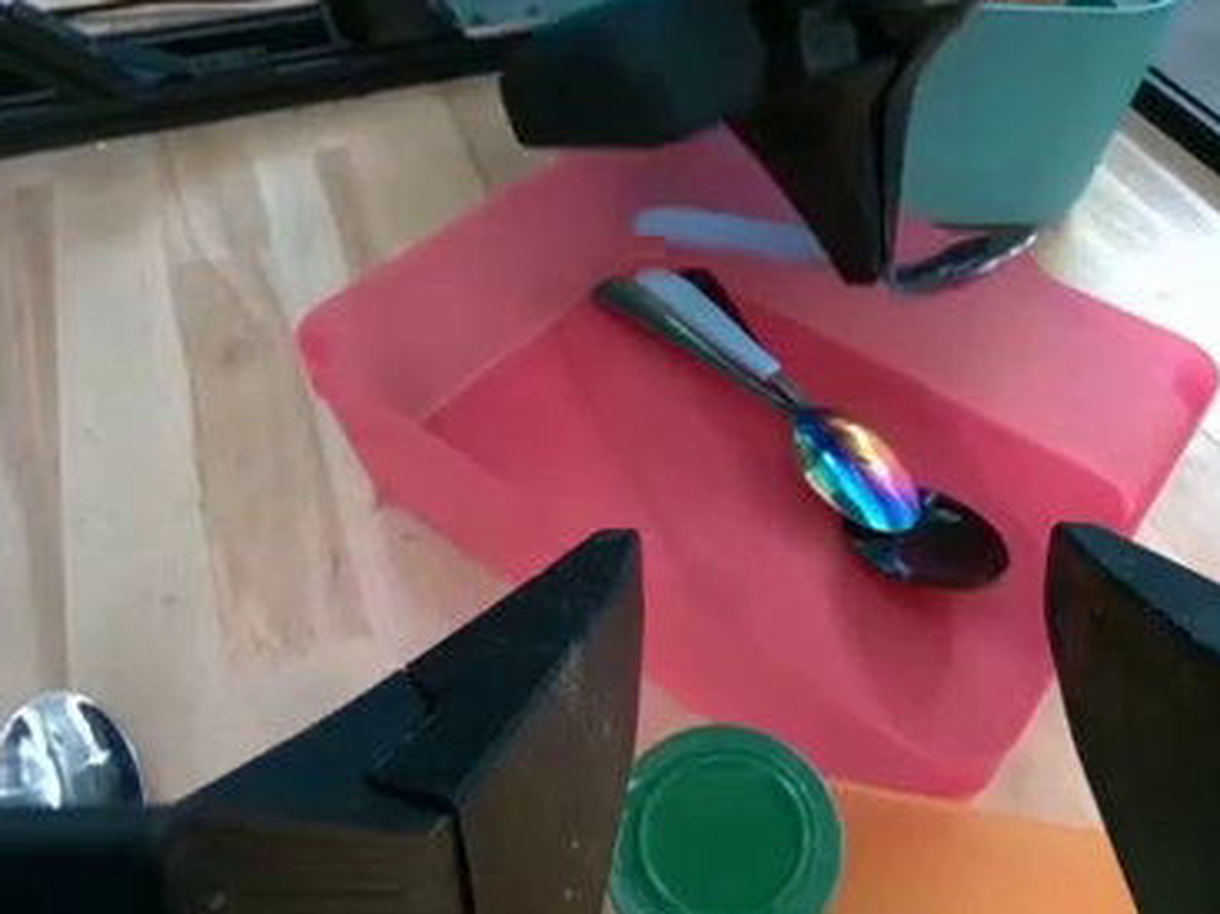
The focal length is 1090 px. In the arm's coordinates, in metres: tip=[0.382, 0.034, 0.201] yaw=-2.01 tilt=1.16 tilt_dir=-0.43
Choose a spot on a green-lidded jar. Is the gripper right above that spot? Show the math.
Green-lidded jar: at (723, 842)
Where the gripper would land: below the picture
Gap right in the picture ~ -0.020 m
Gap up in the picture ~ 0.019 m
Picture right, in the arm's axes = (cos(yaw), sin(yaw)) = (cos(-2.01), sin(-2.01)) = (-0.425, -0.905)
Picture up, in the arm's axes = (-sin(yaw), cos(yaw)) = (0.905, -0.425)
Move = gap right * picture right + gap up * picture up = -0.020 * (-0.425, -0.905) + 0.019 * (0.905, -0.425) = (0.026, 0.010) m
Goal = tip + move = (0.382, 0.034) + (0.026, 0.010) = (0.408, 0.044) m
Distance to move = sqrt(0.026**2 + 0.010**2) = 0.028 m
Lined up (within 0.02 m)? 0.028 >= 0.02, so no
